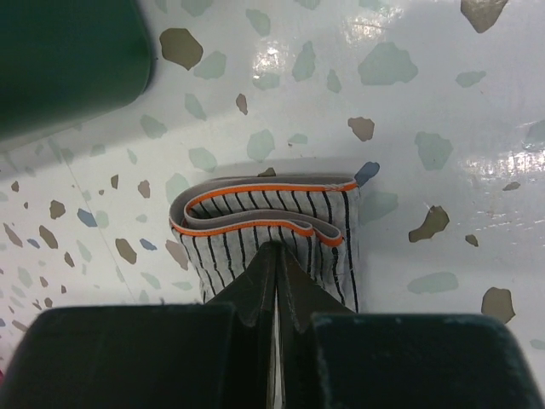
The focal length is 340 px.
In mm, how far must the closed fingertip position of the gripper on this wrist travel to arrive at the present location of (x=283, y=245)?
11

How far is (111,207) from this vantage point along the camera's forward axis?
0.20 metres

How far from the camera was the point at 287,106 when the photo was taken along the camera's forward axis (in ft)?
0.45

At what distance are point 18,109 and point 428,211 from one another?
14.3 cm

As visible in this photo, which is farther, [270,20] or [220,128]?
[220,128]

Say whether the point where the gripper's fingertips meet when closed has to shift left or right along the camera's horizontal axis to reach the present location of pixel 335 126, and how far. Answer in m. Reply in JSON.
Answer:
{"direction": "right", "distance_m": 0.024}

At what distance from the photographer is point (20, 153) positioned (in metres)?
0.21

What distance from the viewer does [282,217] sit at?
0.14 meters

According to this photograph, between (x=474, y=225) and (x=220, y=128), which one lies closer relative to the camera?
(x=474, y=225)

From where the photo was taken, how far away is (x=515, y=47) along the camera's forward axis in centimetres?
10.4

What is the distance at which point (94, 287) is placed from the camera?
0.24 meters

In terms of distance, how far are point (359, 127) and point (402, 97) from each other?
0.061 ft

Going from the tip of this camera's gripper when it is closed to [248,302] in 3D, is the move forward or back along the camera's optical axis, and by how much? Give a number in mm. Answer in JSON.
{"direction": "back", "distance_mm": 67}

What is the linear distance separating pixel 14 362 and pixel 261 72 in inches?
4.96

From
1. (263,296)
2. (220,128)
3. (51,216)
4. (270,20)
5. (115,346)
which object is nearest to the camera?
(115,346)

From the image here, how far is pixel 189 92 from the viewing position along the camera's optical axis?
0.490 ft

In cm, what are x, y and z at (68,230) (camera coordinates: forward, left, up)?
(22.3, 14.1, -1.4)

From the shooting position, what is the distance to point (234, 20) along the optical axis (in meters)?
0.13

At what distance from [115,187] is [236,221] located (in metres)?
0.09

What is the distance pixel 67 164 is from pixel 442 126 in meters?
0.20

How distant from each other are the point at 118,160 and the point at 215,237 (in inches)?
3.19

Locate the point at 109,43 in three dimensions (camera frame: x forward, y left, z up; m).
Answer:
(0.121, 0.062, 0.060)

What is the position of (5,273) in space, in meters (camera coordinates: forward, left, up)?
(0.278, 0.230, -0.054)

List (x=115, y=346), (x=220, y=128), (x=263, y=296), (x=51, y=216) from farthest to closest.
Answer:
(x=51, y=216) > (x=220, y=128) > (x=263, y=296) > (x=115, y=346)

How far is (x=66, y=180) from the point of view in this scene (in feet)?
0.66

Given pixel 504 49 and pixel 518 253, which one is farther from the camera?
pixel 518 253

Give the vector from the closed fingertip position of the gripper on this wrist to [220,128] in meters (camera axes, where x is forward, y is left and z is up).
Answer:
(0.002, 0.025, 0.055)
